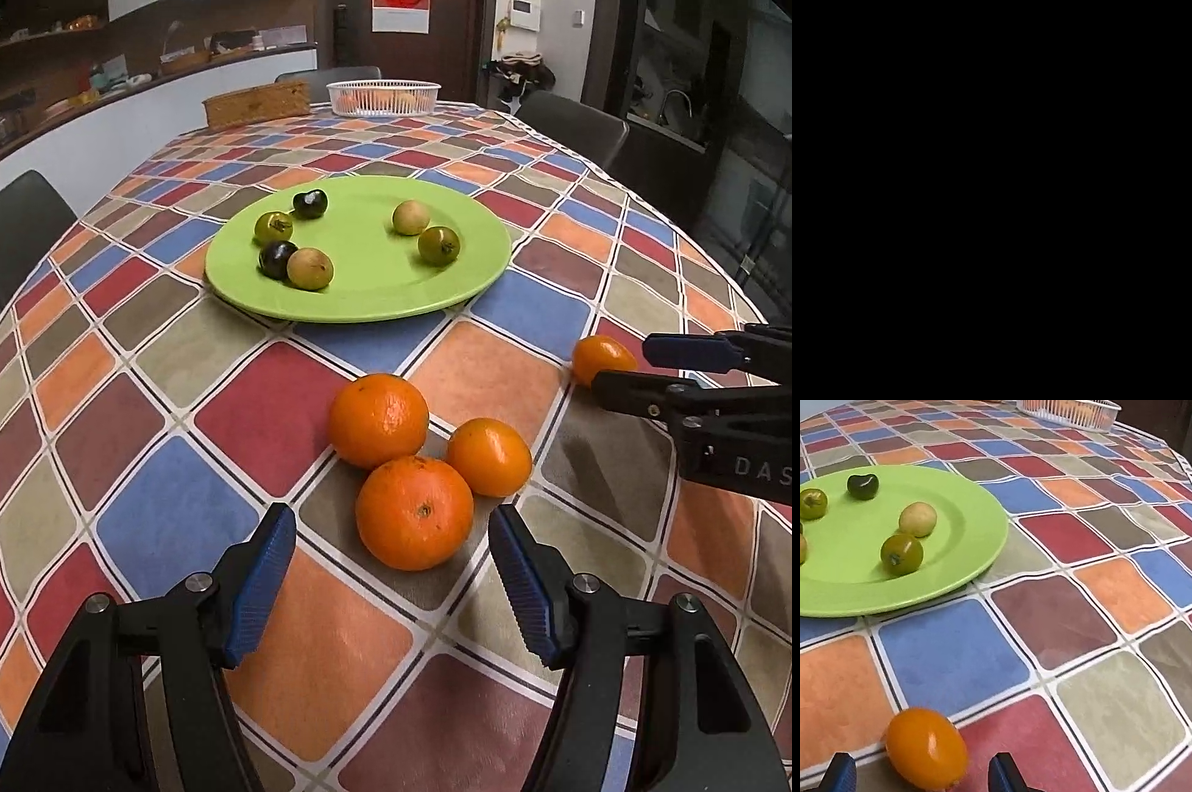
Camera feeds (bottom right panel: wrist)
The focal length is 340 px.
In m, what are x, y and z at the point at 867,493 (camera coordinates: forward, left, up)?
(0.287, 0.112, 0.099)

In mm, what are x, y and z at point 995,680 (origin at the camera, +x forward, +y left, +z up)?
(174, 0, -44)

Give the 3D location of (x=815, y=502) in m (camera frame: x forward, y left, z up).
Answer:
(0.252, 0.147, 0.088)

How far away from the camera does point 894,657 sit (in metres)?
0.174

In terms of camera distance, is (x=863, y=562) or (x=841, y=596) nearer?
(x=841, y=596)

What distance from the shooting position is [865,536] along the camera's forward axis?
0.817 ft

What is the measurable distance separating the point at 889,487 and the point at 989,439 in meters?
0.255

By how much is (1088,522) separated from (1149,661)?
0.166 metres

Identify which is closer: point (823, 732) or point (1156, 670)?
point (823, 732)

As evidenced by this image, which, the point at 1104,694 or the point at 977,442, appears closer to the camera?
the point at 1104,694

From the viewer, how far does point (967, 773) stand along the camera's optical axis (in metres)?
0.134

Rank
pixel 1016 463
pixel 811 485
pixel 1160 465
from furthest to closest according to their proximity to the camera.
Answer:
pixel 1160 465 > pixel 1016 463 > pixel 811 485

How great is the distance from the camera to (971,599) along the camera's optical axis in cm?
21.6

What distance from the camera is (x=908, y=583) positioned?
198 millimetres

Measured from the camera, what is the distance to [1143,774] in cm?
14.7

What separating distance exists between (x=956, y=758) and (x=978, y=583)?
0.131 metres

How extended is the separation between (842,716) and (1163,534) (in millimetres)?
365

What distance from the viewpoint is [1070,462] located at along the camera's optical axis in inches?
18.34

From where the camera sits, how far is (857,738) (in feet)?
0.447

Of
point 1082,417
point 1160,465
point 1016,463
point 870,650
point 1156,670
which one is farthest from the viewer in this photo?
point 1082,417

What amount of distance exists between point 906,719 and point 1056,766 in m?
0.075

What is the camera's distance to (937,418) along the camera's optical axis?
0.592 metres

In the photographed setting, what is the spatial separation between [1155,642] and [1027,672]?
104 millimetres
